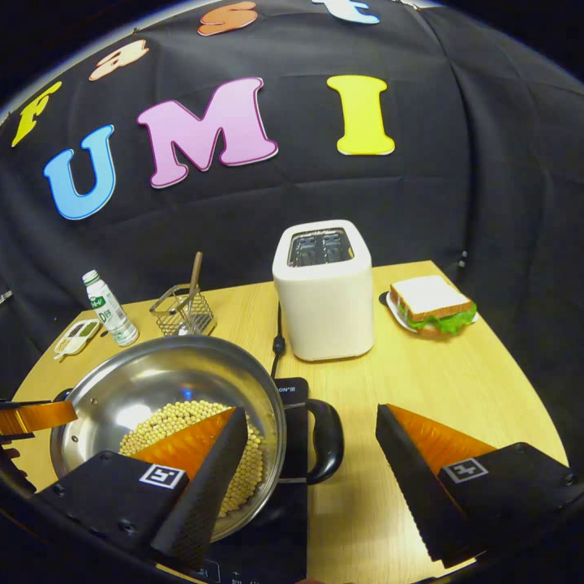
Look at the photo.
If this photo were flipped left to right, would the sandwich appear to the right or left of the white toaster?
=> left
If the robot grabbed the sandwich when it meant to grab the white toaster, did it err to the left or right?
=> right
